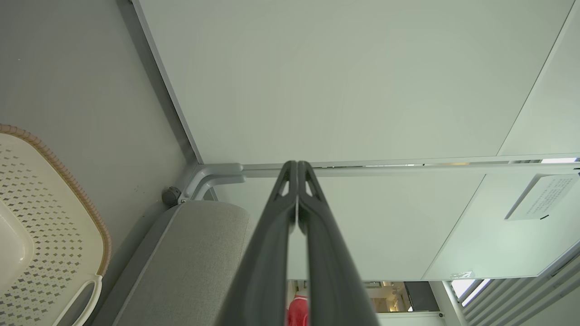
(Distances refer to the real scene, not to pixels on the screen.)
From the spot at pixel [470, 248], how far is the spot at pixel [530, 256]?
44.1cm.
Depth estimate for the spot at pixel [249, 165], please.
89.7cm.
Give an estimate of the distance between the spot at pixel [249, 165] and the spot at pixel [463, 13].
80.9cm.
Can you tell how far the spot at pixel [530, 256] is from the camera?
123.3cm.
